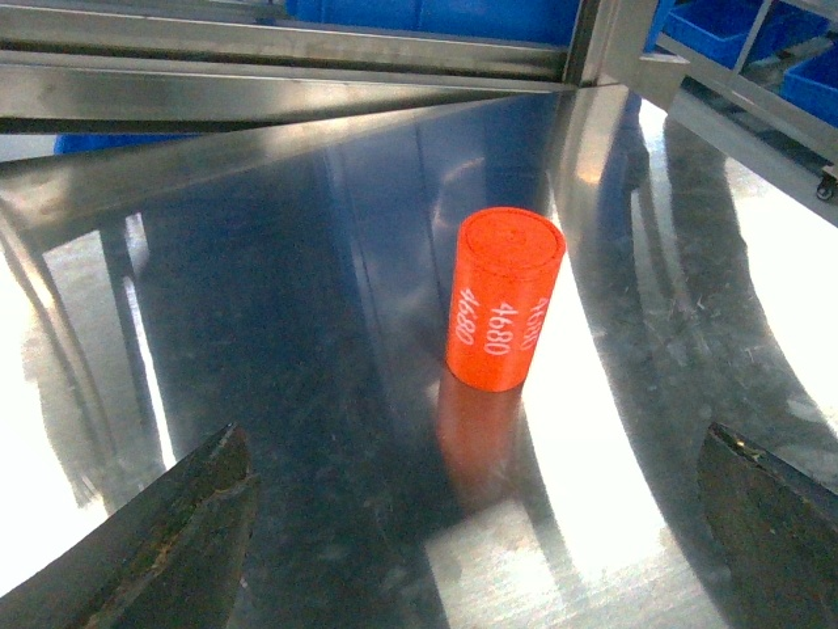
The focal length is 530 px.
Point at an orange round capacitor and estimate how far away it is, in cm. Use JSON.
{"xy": [511, 249], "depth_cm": 24.1}
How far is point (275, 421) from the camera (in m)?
0.268
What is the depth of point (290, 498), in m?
0.237
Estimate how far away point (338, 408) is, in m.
0.275
